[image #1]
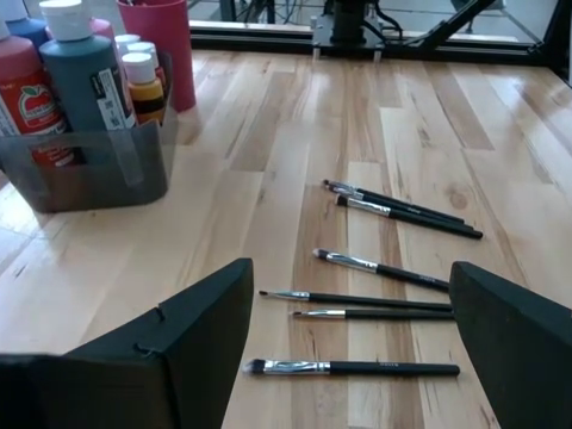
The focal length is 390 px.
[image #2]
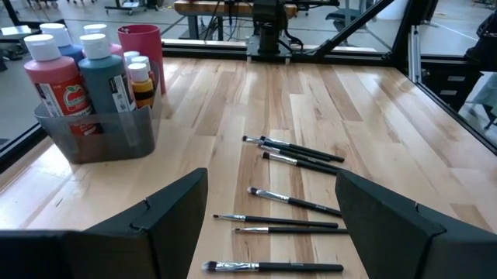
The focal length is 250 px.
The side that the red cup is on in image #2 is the left.
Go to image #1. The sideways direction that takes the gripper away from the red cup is right.
